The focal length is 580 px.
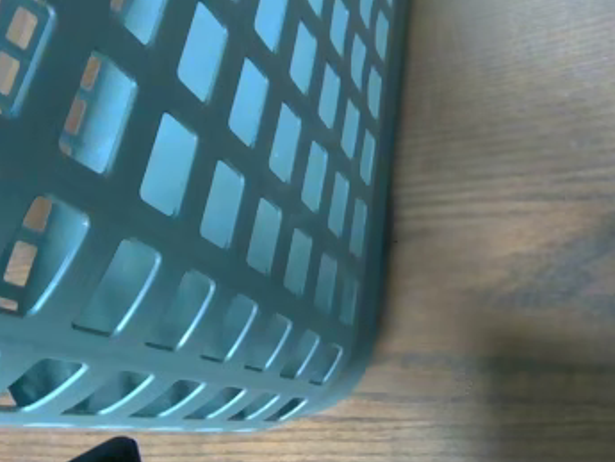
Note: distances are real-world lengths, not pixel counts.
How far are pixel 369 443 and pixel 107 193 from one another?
0.18 metres

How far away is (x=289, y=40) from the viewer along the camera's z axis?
213 mm

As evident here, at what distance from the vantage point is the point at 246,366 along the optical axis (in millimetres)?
204

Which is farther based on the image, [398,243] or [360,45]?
[398,243]

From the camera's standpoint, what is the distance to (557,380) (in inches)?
9.13

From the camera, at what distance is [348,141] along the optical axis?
26.0 cm

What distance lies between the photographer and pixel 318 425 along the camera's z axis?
0.29 m

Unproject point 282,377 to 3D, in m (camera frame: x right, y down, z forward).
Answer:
(-0.009, 0.056, 0.223)

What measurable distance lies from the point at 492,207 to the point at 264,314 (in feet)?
0.46

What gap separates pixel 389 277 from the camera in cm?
30.0

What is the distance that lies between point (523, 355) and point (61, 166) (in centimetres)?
19.7

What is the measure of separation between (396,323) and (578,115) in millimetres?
139

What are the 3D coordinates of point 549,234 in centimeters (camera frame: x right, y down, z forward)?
(11.4, 0.1, 26.1)

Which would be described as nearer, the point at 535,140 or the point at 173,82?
the point at 173,82

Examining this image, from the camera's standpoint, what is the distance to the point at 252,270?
192mm

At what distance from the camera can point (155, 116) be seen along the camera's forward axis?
153mm

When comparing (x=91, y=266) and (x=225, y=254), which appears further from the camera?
(x=225, y=254)

